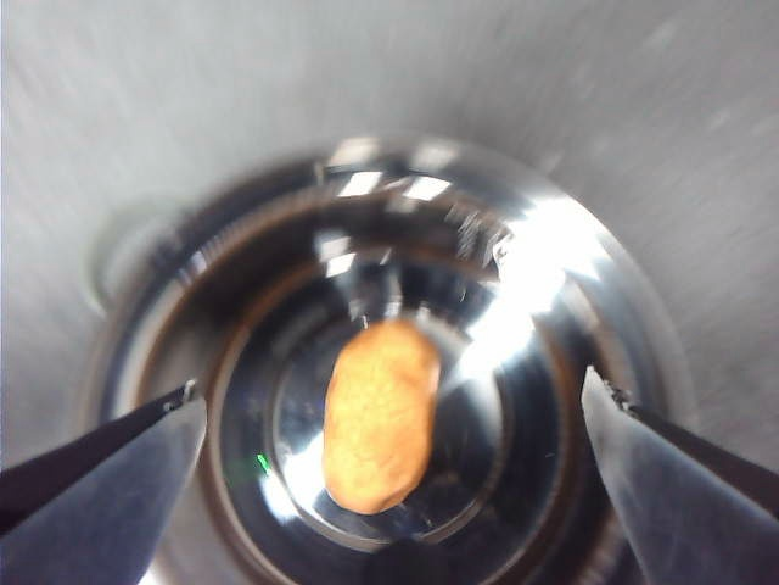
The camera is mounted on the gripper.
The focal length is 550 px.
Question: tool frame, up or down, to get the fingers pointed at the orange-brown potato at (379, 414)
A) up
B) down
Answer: B

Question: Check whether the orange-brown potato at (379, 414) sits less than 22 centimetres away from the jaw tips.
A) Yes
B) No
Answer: A

